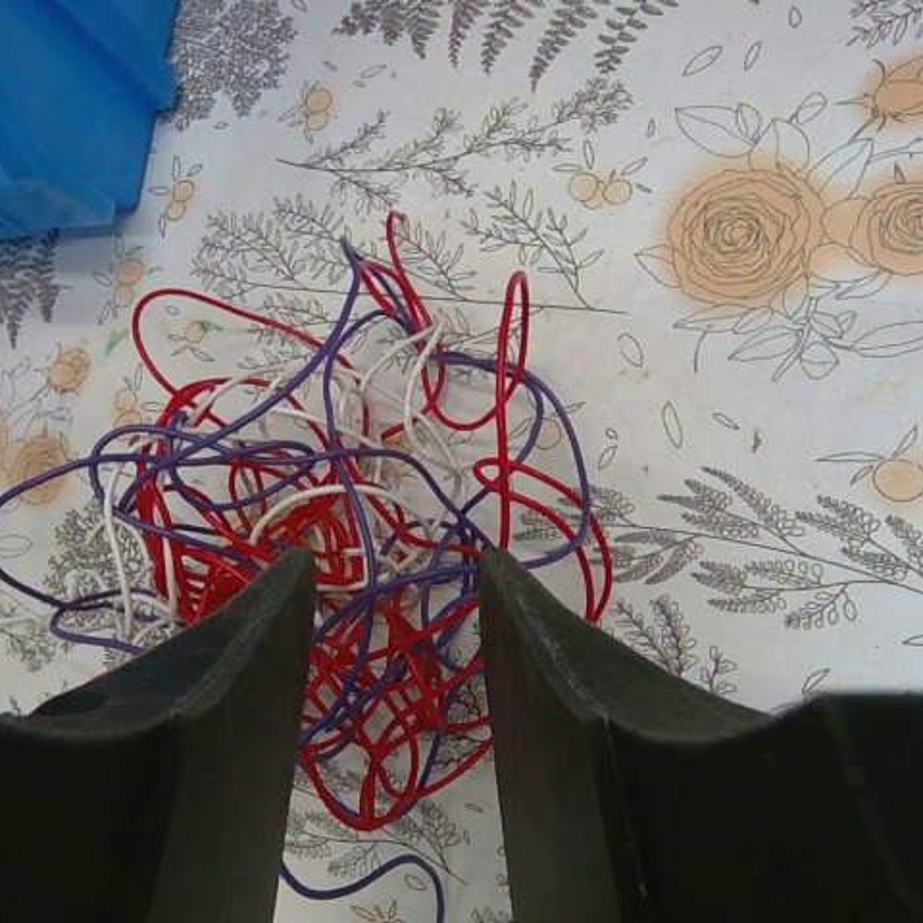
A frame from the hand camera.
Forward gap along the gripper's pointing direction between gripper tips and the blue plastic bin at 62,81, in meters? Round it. 0.17 m
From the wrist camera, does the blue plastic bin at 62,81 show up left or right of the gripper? Left
